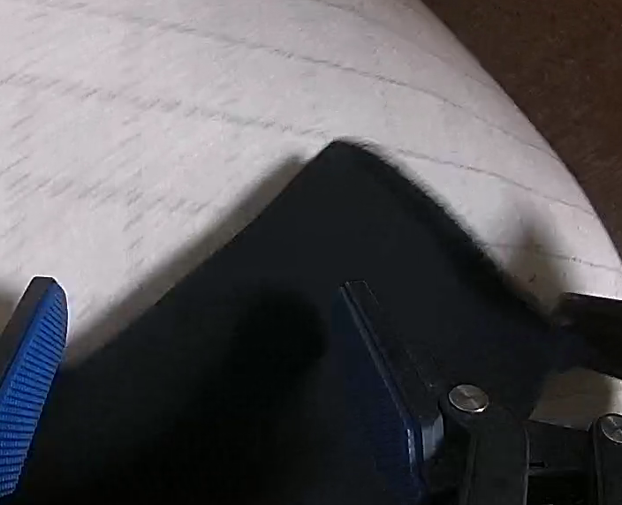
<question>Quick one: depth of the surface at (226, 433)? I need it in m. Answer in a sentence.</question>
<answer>The depth is 0.138 metres.</answer>
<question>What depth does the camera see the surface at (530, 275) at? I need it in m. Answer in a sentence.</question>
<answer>That's 0.255 metres.</answer>
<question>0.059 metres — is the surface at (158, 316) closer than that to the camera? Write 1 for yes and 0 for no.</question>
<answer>0</answer>
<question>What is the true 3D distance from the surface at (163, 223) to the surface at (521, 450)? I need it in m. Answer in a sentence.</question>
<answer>I get 0.120 metres.</answer>
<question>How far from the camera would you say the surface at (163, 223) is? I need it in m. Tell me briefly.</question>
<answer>About 0.158 metres from the camera.</answer>
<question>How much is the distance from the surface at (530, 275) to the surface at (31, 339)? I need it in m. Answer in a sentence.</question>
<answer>The distance is about 0.228 metres.</answer>
